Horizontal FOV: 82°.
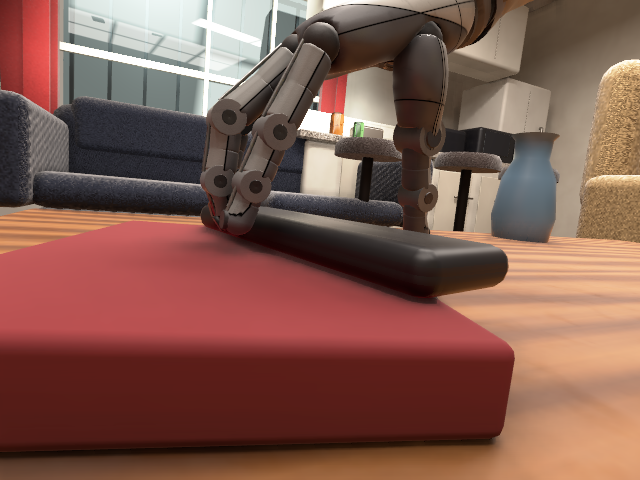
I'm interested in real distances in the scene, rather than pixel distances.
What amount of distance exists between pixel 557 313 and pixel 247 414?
212mm

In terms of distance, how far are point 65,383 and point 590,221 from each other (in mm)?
2056

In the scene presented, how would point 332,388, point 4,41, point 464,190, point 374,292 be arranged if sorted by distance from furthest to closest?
point 4,41 > point 464,190 > point 374,292 > point 332,388

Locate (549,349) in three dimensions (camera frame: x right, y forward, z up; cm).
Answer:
(10.0, 16.1, -4.8)

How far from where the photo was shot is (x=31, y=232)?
0.33m

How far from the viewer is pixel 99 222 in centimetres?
44.2

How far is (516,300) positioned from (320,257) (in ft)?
0.53

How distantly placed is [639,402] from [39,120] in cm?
180.0

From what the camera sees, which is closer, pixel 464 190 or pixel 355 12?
pixel 355 12

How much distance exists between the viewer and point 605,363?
15.1 centimetres

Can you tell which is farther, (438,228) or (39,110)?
(438,228)

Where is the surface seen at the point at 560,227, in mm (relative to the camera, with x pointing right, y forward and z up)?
(2384, 3645, 124)

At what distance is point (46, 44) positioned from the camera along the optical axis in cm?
237.4

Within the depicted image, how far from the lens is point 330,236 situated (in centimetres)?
15.3

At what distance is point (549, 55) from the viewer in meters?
3.80

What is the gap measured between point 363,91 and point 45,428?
3.78 metres

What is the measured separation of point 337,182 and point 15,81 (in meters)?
2.17

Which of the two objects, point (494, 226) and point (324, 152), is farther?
point (324, 152)

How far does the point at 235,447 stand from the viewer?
0.08 m

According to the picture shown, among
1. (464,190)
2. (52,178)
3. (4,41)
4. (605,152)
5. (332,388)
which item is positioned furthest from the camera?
(4,41)

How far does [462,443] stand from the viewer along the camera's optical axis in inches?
3.60

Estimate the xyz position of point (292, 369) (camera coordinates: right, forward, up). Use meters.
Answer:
(-0.006, 0.080, -0.028)

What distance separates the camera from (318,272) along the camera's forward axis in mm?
152
